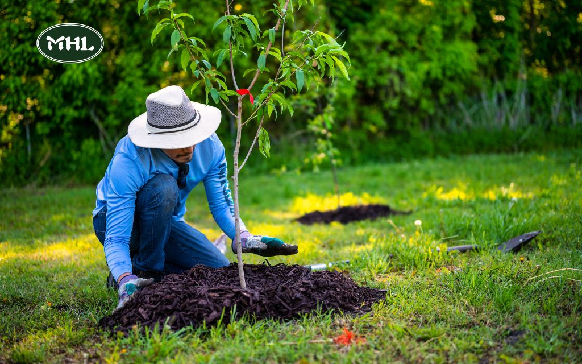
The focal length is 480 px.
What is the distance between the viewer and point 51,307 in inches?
116

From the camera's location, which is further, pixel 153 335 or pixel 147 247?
pixel 147 247

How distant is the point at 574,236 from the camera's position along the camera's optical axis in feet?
11.9

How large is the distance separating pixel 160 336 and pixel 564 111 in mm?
10348

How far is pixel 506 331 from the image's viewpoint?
2375 millimetres

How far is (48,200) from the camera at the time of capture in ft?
21.2

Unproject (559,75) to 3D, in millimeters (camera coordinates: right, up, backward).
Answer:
(5666, 2236, -10188)

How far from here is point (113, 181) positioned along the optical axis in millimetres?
2703

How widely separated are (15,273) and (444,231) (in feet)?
11.4

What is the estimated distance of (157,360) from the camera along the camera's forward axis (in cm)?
218

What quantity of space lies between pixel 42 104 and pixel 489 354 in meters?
7.34

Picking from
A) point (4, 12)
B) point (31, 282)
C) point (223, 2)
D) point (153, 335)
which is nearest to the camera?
point (153, 335)

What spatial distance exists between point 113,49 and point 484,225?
6699 millimetres

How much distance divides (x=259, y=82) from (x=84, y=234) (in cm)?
532

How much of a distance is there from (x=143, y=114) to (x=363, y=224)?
8.84ft

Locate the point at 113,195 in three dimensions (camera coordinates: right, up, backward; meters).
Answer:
(-1.00, -0.08, -2.71)

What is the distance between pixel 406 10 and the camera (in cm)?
1045

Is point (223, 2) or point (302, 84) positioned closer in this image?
point (302, 84)

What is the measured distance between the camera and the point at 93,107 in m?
8.05

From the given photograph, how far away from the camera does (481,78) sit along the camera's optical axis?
413 inches

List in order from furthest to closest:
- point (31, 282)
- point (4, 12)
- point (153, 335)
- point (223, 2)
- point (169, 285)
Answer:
point (223, 2), point (4, 12), point (31, 282), point (169, 285), point (153, 335)

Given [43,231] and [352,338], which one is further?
[43,231]

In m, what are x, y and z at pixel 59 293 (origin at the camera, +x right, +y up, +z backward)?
(-1.54, -0.74, -3.20)
